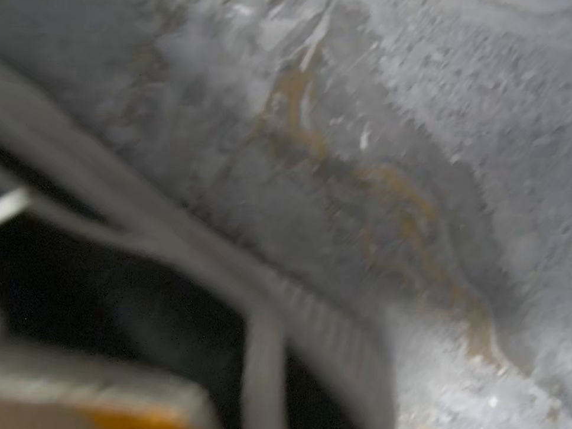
Distance of the spot at pixel (446, 83) from camera < 270 mm? Reply YES or NO.
YES.

the depth at the spot at pixel (447, 252)? [mm] Roughly is fine.
135 mm.

Distance of the spot at pixel (184, 139) from the lens? [mm] Roughly is fine.
142 mm.

